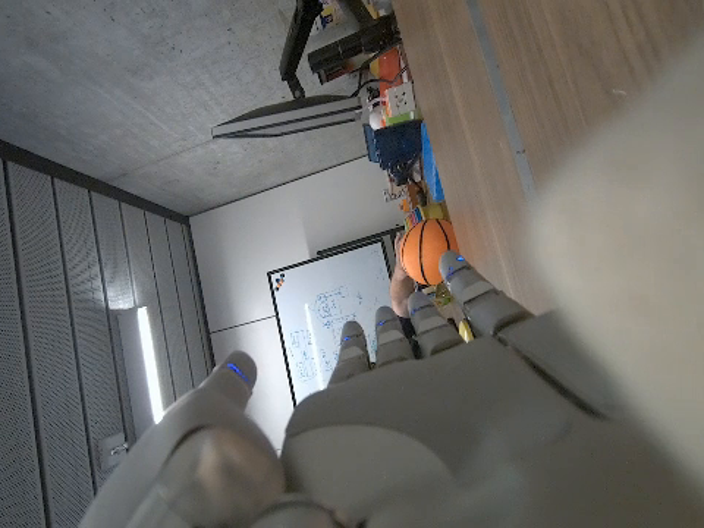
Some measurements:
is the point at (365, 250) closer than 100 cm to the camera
No
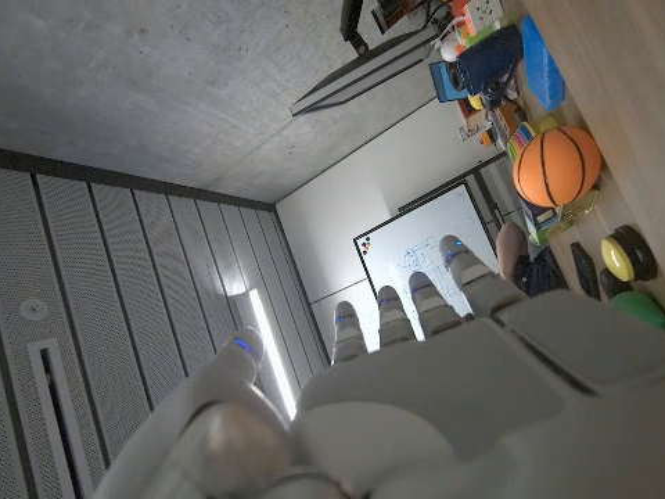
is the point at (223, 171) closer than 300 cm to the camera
Yes
